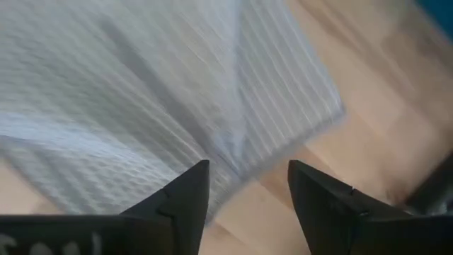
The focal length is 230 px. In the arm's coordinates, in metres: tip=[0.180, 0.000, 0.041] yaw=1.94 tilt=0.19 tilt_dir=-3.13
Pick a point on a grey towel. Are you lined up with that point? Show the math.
Grey towel: pixel (141, 106)
Going straight down, the gripper lands at: (237, 140)
Error right in the image ≈ -0.064 m
Error up in the image ≈ 0.025 m
Image right, in the arm's axes = (cos(yaw), sin(yaw)) = (cos(1.94), sin(1.94)) = (-0.361, 0.933)
Image up, in the arm's axes = (-sin(yaw), cos(yaw)) = (-0.933, -0.361)
Move = error right × image right + error up × image up = -0.064 × (-0.361, 0.933) + 0.025 × (-0.933, -0.361) = (0.000, -0.069) m
Goal = tip + move = (0.180, 0.000) + (0.000, -0.069) = (0.180, -0.069) m
Distance to move = √(0.000² + (-0.069)²) = 0.069 m
Lined up (within 0.02 m)? 0.069 ≥ 0.02, so no
